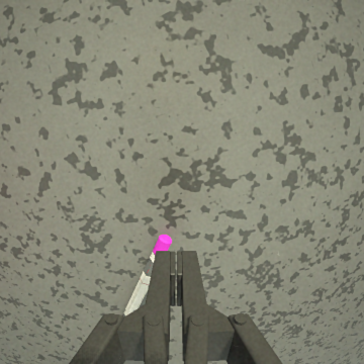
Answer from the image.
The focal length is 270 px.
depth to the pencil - 15.3 cm
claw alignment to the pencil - left by 1.8 cm, then down by 2.1 cm
